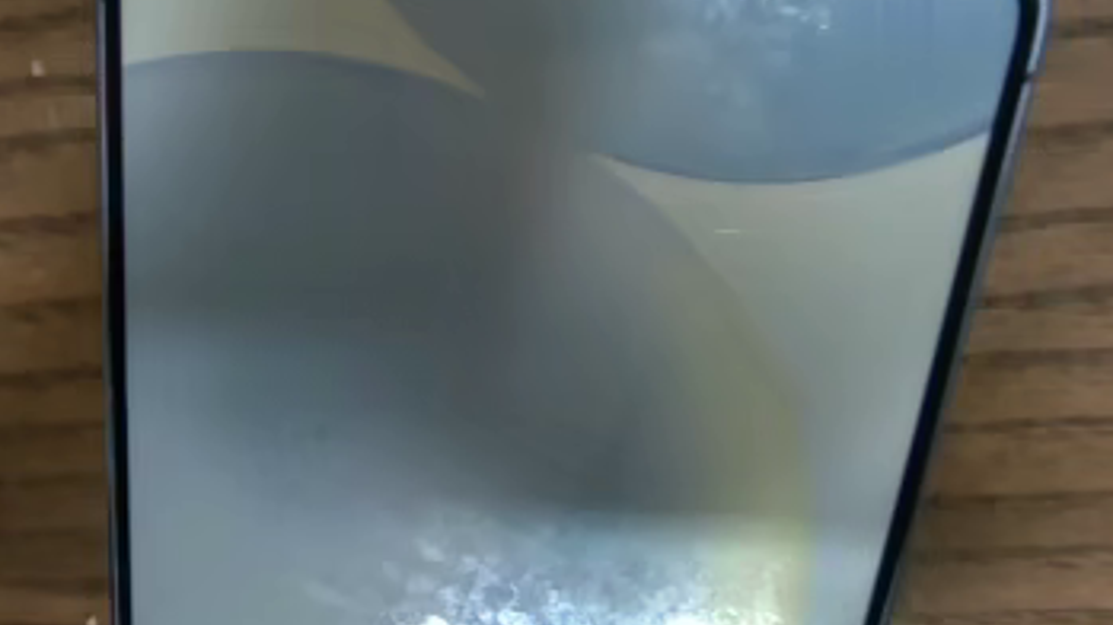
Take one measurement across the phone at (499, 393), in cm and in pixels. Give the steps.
True span: about 7.8 cm
Edge pixels: (113, 393), (945, 393)
Apparent span = 945 - 113 = 832 px
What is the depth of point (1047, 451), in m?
0.102
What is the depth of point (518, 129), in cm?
8.7
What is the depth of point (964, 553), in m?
0.106
